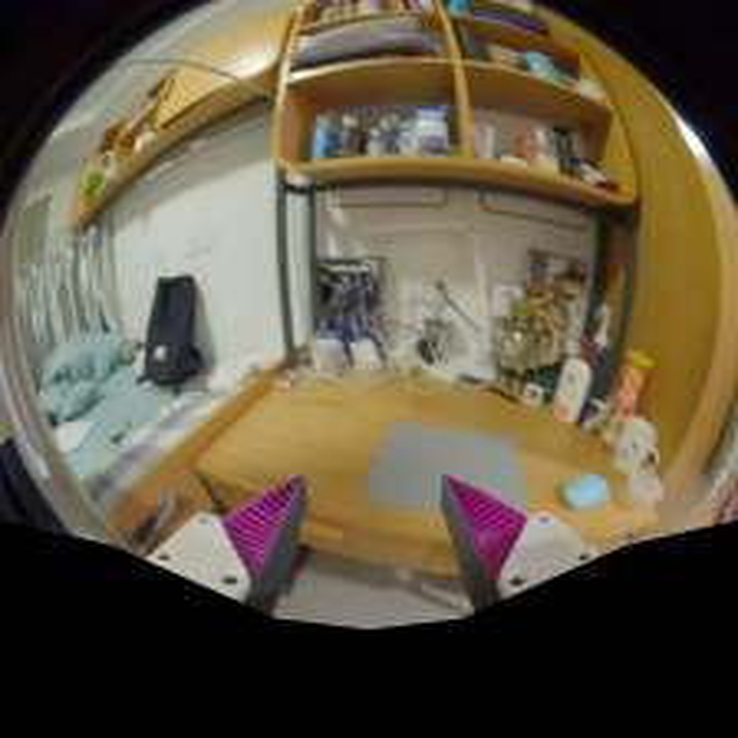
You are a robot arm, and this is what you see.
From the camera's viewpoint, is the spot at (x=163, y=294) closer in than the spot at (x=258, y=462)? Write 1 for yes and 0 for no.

0

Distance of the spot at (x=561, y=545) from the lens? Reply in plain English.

The camera is separated from the spot at (x=561, y=545) by 6.8 cm.

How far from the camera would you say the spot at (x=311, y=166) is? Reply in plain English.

The z-distance from the camera to the spot at (x=311, y=166) is 49.5 cm.

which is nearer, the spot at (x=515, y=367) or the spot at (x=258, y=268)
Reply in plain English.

Between the spot at (x=515, y=367) and the spot at (x=258, y=268), the one closer to the camera is the spot at (x=515, y=367).

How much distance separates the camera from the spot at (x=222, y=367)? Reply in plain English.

The estimated depth of the spot at (x=222, y=367) from the camera is 90.6 cm.

